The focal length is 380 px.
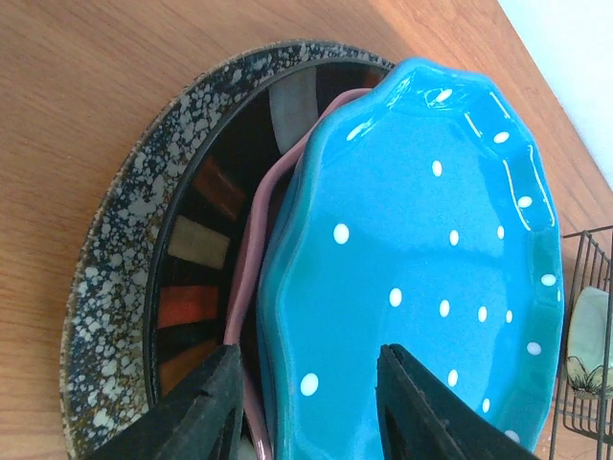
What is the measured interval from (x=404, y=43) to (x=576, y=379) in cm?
36.0

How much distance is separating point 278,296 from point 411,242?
0.248ft

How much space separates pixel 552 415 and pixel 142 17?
48.6 cm

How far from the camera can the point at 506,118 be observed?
172 millimetres

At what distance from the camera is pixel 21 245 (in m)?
0.117

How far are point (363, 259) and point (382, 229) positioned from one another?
0.015m

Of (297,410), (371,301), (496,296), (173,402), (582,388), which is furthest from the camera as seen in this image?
(582,388)

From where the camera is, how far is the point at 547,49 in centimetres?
38.0

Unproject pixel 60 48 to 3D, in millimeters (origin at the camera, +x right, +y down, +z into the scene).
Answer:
(-82, -62, 126)

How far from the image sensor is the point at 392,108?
0.464 ft

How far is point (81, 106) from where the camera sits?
0.129m

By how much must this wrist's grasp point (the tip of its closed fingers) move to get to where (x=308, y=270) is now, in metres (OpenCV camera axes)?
(0.000, -0.022, 0.024)

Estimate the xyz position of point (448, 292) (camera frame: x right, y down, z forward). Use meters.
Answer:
(0.065, 0.028, 0.167)

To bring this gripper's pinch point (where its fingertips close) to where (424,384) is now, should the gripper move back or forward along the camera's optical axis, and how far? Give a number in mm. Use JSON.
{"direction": "back", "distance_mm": 26}

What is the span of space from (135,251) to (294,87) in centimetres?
8.3

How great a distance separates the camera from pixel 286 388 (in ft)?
0.315

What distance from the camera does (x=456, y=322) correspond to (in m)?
0.171

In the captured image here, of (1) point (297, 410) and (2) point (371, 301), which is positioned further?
(2) point (371, 301)

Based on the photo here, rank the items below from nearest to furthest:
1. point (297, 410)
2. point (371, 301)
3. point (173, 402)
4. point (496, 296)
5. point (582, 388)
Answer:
point (173, 402), point (297, 410), point (371, 301), point (496, 296), point (582, 388)

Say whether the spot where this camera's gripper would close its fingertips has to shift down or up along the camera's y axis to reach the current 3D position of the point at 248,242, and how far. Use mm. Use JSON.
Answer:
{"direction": "up", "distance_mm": 31}

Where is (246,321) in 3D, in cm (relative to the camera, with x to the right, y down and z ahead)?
(-1.7, 2.7, 11.2)

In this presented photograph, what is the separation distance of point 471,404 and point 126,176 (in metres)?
0.181

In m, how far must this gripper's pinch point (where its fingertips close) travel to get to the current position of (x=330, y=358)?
0.032

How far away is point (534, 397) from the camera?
196 millimetres

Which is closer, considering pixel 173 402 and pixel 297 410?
pixel 173 402

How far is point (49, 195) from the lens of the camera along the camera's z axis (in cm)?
12.2

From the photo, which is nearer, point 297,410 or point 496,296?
point 297,410
